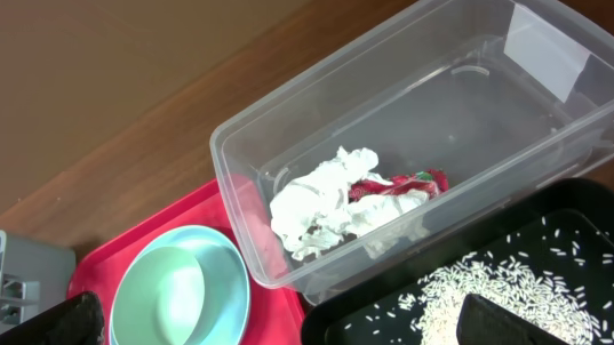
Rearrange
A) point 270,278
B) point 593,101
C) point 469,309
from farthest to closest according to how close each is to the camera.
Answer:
point 593,101, point 270,278, point 469,309

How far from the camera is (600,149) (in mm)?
340

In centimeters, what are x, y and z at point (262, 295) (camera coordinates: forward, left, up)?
(38.6, 4.7, -12.9)

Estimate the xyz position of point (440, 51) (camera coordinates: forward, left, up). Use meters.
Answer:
(0.419, -0.146, 0.133)

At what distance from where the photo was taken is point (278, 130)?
411 mm

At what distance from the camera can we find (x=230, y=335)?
364 millimetres

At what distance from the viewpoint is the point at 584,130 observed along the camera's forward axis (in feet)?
0.91

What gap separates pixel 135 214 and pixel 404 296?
37.6cm

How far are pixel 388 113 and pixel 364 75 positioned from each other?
2.35 inches

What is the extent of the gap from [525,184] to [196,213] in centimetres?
35.9

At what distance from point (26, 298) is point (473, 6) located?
0.59 metres

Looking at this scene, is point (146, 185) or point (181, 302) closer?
point (181, 302)

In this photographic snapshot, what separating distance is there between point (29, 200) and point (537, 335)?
75.9 cm

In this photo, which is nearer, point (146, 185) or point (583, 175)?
point (583, 175)

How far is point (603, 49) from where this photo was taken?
290 mm

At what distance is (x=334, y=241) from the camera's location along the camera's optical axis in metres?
0.35

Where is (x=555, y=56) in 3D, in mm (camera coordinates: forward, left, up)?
(334, -213, 100)

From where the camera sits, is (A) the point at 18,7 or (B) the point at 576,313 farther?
(A) the point at 18,7

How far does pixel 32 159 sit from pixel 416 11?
0.62 meters

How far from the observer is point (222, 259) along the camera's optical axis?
411mm

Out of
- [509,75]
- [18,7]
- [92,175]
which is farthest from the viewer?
[92,175]

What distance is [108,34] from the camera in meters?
0.50

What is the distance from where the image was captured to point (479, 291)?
323 mm
